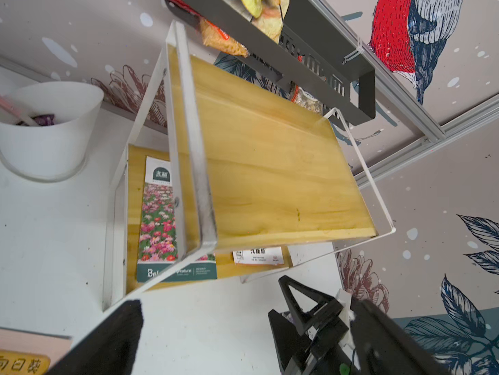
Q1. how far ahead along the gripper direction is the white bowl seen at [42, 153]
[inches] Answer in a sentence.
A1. The approach-axis offset between the TCP and the white bowl seen at [42, 153] is 9.9 inches.

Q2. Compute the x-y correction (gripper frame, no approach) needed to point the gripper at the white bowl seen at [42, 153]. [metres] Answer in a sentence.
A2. The alignment correction needed for the white bowl seen at [42, 153] in the gripper's own frame is 0.298 metres left and 0.033 metres down.

